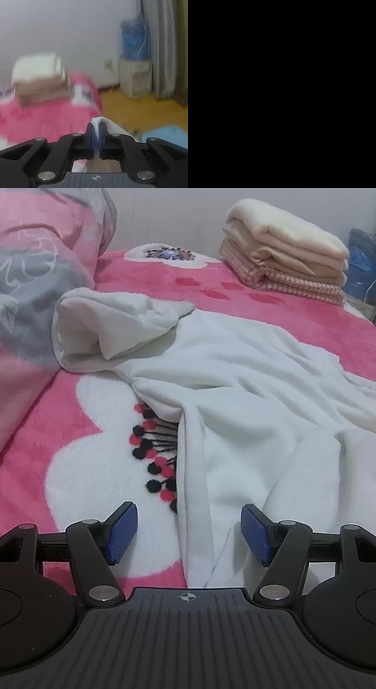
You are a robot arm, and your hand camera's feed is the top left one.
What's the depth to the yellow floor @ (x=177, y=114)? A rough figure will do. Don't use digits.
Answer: one hundred thirty centimetres
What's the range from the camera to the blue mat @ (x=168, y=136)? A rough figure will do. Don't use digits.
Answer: seventy-six centimetres
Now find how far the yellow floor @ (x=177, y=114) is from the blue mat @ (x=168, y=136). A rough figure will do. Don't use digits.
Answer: sixty-three centimetres
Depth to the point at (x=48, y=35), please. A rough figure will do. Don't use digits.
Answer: one hundred forty-five centimetres
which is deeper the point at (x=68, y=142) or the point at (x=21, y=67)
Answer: the point at (x=21, y=67)
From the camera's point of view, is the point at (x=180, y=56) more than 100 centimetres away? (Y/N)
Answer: Y
